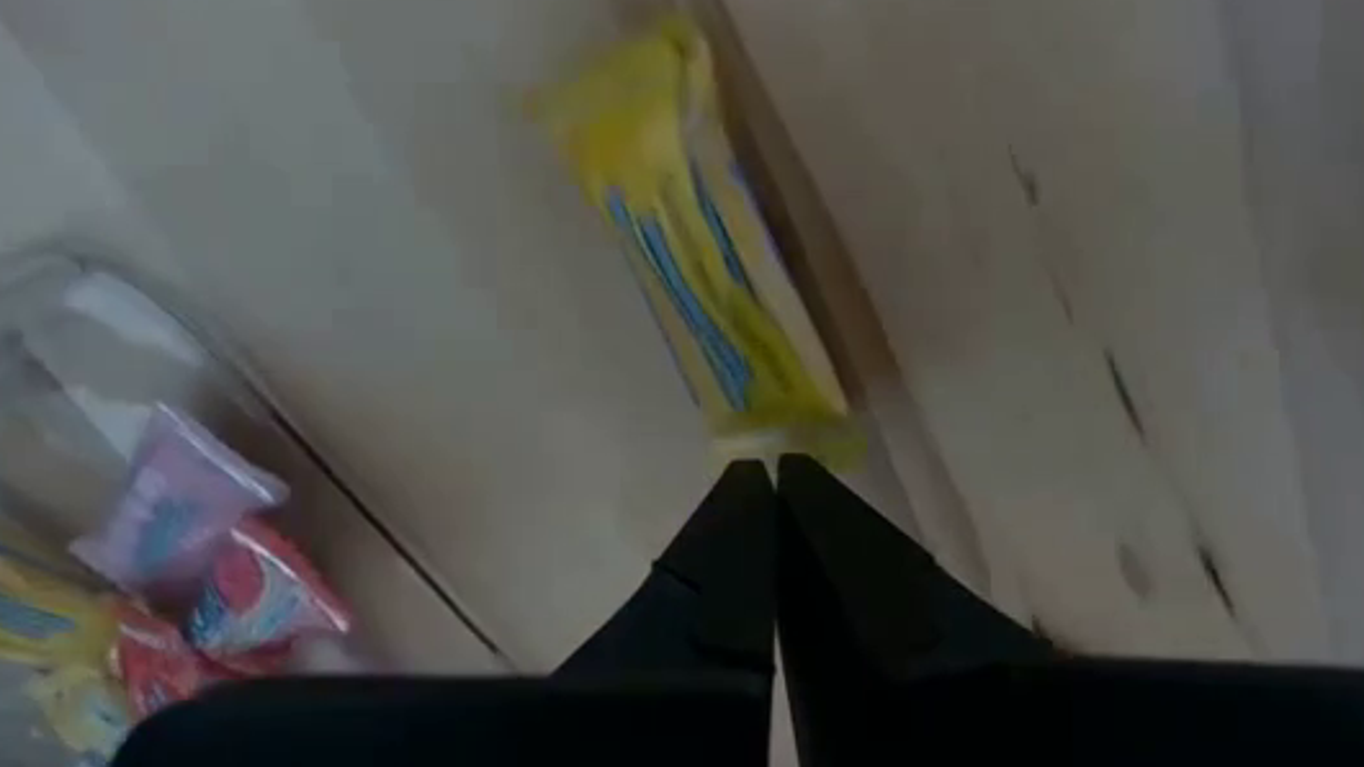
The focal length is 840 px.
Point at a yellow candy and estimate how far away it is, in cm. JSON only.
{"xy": [701, 276], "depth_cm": 10.1}
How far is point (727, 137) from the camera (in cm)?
9.7
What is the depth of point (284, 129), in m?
0.113
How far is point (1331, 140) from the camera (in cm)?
8.2
